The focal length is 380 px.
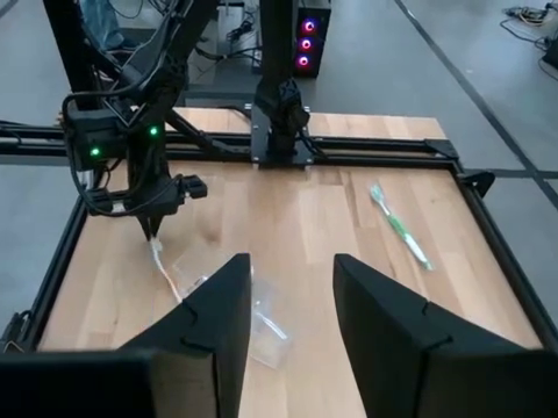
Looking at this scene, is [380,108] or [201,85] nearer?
[201,85]

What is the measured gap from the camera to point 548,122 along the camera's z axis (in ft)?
8.718

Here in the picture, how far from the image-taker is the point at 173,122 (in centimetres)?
69.7

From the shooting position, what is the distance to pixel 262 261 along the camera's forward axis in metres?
0.619

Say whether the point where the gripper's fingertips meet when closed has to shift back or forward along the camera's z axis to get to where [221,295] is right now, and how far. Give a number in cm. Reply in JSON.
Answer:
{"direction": "back", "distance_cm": 3.3}

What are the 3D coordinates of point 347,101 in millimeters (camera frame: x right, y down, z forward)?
(460, -731, 2590)

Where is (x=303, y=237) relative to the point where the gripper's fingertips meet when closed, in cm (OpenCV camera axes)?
(3.8, 3.1, 55.2)

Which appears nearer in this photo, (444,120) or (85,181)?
(85,181)

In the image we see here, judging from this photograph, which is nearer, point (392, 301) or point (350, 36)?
point (392, 301)

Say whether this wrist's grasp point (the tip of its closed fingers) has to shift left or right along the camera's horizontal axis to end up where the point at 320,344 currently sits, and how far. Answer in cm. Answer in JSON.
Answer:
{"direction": "right", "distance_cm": 5.2}

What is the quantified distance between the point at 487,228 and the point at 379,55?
2768 mm

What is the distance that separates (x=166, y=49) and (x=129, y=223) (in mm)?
315

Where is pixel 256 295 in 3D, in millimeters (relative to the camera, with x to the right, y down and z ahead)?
(-35, 132, 576)

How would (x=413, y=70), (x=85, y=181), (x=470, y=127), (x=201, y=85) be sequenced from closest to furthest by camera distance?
(x=85, y=181)
(x=201, y=85)
(x=470, y=127)
(x=413, y=70)

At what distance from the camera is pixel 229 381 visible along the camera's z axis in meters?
0.069

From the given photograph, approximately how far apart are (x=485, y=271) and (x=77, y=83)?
76.5 cm

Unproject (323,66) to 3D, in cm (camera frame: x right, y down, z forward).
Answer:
(33.9, -108.6, 289.2)

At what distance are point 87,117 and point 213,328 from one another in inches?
18.48

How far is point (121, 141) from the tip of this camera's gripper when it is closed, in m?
0.436

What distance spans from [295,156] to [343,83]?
7.163 feet

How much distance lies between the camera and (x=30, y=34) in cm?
277.1

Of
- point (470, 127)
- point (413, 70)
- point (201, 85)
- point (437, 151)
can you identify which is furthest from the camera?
point (413, 70)

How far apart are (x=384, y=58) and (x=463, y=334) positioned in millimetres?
3372

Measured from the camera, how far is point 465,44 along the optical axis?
134.78 inches

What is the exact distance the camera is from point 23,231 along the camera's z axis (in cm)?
158.0

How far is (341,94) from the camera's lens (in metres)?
2.641

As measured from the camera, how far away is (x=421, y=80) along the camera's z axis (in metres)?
2.893
